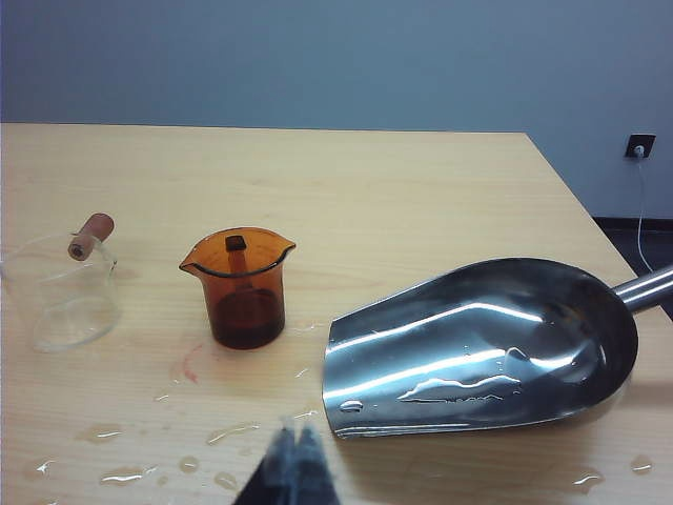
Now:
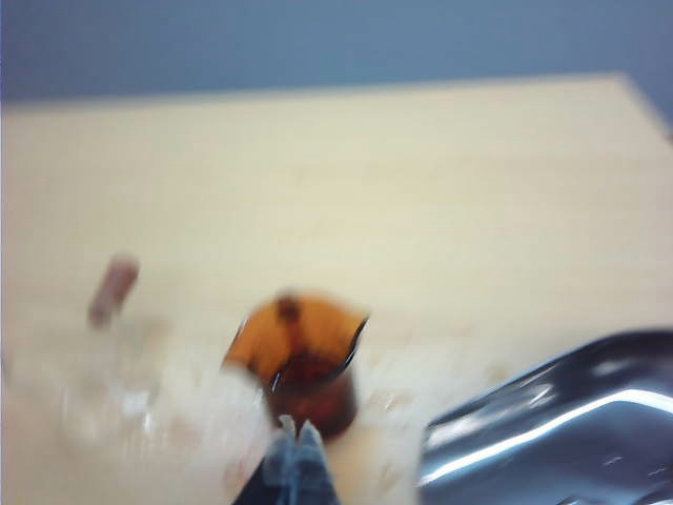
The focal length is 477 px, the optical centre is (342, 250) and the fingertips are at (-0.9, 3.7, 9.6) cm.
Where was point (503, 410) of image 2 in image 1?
[389, 312]
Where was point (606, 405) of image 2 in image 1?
[464, 310]
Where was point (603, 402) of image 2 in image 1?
[462, 308]
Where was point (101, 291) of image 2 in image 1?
[83, 228]
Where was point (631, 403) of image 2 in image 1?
[482, 309]
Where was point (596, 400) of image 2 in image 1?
[457, 307]
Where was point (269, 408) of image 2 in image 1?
[214, 319]
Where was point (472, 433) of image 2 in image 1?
[365, 327]
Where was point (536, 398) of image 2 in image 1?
[414, 304]
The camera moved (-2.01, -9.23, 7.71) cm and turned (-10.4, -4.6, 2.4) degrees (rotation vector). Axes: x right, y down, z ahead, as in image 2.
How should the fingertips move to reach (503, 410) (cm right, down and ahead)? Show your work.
In image 1: (389, 312)
Lens distortion: small
With the camera's turn undone = (389, 312) rotated by (10.4, 4.6, -2.4) degrees = (428, 222)
Parallax in y = 222 - 410 = -188 px
Pixels from centre = 222 - 250 = -28 px
Depth = (focal length * move down - pixels from centre * move ahead) / parallax = (477 * (-9.23) - (-28) * 7.71) / (-188) = (-4402.71 - (-215.88)) / (-188) = -4186.83 / (-188) = 22.3 cm
Right of the camera = (x - centre x) * depth / focal length = (503 - 342) * 22.3 / 477 = 7.5 cm
Down from the camera = (y - centre y) * depth / focal length = (410 - 250) * 22.3 / 477 = 7.5 cm
Offset = (right, down, depth) - fingertips = (7.5, 7.5, 22.3) - (-0.9, 3.7, 9.6) = (8.4, 3.8, 12.7) cm
Would the fingertips close on that exact spot? no
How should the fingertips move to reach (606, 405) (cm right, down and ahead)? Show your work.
In image 1: (464, 310)
Lens distortion: small
With the camera's turn undone = (464, 310) rotated by (10.4, 4.6, -2.4) degrees = (506, 217)
Parallax in y = 217 - 405 = -188 px
Pixels from centre = 217 - 250 = -33 px
Depth = (focal length * move down - pixels from centre * move ahead) / parallax = (477 * (-9.23) - (-33) * 7.71) / (-188) = (-4402.71 - (-254.43)) / (-188) = -4148.28 / (-188) = 22.1 cm
Right of the camera ~ 12.1 cm
Down from the camera ~ 7.1 cm
Offset = (right, down, depth) - fingertips = (12.1, 7.1, 22.1) - (-0.9, 3.7, 9.6) = (13.0, 3.4, 12.5) cm
Would the fingertips close on that exact spot? no
